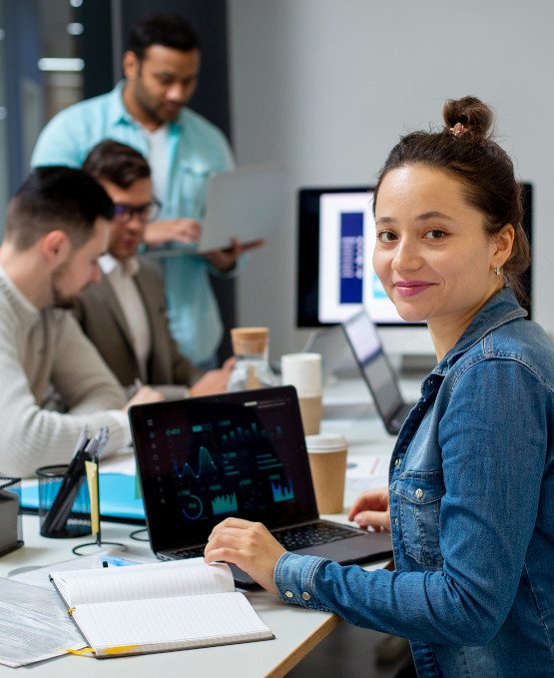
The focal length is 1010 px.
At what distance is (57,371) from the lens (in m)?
2.47

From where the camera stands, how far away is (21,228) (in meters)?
2.37

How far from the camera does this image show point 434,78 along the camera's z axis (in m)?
3.93

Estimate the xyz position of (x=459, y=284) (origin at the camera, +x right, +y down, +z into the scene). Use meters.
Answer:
(0.21, -0.06, 1.18)

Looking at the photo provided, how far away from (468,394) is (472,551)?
0.55 feet

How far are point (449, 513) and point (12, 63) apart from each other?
3070 mm

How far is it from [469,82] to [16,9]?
1723 millimetres

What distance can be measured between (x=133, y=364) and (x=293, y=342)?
4.14 ft

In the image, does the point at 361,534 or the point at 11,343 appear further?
the point at 11,343

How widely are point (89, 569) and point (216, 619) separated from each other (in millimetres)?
235

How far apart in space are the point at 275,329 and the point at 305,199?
1385mm

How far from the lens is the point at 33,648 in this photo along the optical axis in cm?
112

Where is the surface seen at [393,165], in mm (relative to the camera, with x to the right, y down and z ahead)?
(143, -213, 1241)

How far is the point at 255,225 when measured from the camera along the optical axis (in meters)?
3.27

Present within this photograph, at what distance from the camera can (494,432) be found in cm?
107

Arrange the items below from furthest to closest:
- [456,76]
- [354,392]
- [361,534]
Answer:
[456,76]
[354,392]
[361,534]

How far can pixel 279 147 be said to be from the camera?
4152 mm

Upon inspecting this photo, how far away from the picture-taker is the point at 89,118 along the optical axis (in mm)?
3480

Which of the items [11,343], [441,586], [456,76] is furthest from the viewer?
[456,76]

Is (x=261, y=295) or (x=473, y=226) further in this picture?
(x=261, y=295)

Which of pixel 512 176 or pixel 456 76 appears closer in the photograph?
pixel 512 176

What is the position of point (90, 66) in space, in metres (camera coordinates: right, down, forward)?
(-0.77, -1.13, 4.18)

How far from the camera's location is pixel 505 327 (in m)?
1.17
